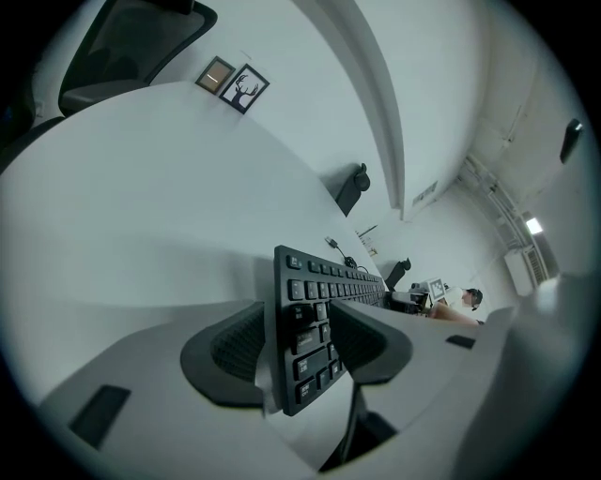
**Question:** Next, the distance between point (395, 294) and the keyboard at (304, 309). Roughly is fine. Reply in plain English.
**Answer:** A straight line from point (395, 294) to the keyboard at (304, 309) would be 0.37 m long.

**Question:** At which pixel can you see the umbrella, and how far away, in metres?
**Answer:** I can't find the umbrella in this picture.

